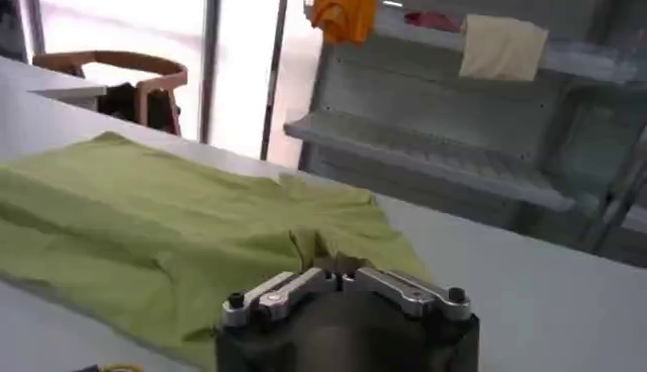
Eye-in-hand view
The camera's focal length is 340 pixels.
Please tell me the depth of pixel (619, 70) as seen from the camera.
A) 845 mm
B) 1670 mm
A
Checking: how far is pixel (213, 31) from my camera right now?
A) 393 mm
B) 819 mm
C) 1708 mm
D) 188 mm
C
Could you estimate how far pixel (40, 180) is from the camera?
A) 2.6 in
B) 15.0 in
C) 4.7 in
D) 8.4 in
B
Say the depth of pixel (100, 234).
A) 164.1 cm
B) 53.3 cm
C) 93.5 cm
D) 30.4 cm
D
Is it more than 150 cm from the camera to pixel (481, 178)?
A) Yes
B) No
B
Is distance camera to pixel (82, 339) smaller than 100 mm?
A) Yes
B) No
B
